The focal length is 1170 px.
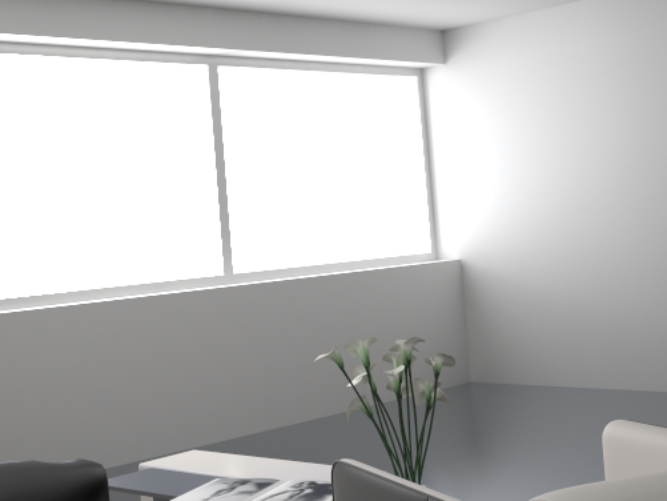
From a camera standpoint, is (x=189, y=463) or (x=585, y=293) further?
(x=585, y=293)

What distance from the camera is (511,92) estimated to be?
8.09 meters

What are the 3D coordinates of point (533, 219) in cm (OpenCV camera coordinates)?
(133, -21, 805)

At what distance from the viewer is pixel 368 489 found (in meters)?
2.48

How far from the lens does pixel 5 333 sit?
5.67 metres

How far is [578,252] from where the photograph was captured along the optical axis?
7.85 m

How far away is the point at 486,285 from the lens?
8336mm

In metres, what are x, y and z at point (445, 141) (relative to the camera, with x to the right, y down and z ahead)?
(0.79, -0.78, 8.48)

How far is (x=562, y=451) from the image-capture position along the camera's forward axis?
19.3 ft

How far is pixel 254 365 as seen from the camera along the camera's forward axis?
6920 mm

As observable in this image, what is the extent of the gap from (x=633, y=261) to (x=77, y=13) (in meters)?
3.80

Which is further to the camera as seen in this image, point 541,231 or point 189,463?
point 541,231

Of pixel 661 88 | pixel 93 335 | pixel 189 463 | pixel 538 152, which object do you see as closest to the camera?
pixel 189 463

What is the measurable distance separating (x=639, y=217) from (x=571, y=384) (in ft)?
3.96

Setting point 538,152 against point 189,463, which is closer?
point 189,463

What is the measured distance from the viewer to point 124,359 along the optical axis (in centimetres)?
621

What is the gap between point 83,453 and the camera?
19.6 ft

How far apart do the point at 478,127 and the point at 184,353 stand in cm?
292

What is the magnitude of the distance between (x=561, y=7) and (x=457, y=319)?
7.36 ft

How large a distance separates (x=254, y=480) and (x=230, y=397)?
2771mm

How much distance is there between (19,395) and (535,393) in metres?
3.51

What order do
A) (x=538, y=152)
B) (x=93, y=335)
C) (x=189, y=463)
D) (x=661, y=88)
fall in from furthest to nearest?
(x=538, y=152), (x=661, y=88), (x=93, y=335), (x=189, y=463)

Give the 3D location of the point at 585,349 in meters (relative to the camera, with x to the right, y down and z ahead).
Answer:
(1.62, 0.64, 7.87)
